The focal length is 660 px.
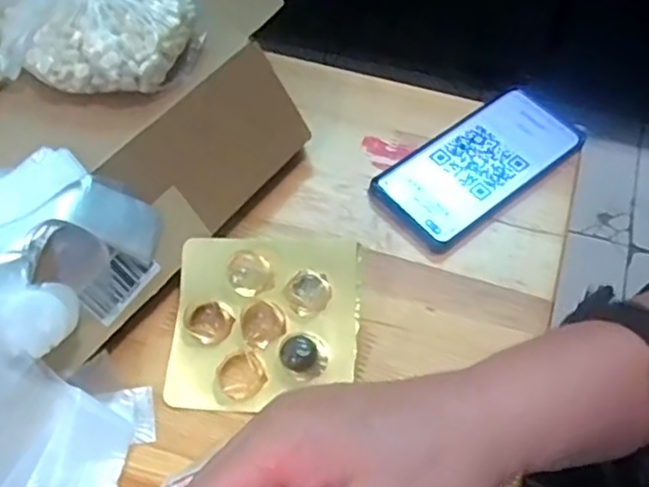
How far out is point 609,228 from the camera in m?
1.09

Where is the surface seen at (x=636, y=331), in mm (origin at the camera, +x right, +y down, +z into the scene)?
(132, 37, 280)

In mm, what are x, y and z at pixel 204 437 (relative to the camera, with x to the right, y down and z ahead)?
(-73, 117, 401)

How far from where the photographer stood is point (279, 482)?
9.63 inches

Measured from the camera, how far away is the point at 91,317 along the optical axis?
40.2cm

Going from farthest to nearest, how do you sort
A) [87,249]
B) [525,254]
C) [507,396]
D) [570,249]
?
[570,249] > [525,254] > [87,249] > [507,396]

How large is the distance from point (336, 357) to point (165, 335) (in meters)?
0.11

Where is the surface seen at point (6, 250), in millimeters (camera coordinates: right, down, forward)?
(-175, 4, 366)

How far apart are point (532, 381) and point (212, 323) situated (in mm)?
215

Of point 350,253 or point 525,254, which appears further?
point 525,254

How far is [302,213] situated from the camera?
49.2 cm

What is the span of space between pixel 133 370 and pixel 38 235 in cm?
10.7

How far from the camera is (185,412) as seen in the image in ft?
1.33

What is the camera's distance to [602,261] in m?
1.07

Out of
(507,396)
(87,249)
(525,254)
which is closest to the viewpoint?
(507,396)

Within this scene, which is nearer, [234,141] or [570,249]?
[234,141]

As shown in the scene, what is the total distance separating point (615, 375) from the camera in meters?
0.27

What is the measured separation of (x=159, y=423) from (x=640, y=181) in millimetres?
1054

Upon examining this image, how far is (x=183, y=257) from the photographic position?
17.08 inches

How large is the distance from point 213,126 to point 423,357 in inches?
8.39

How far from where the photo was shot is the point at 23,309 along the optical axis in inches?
14.03

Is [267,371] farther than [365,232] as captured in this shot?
No

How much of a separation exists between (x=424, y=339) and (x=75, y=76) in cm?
27.6
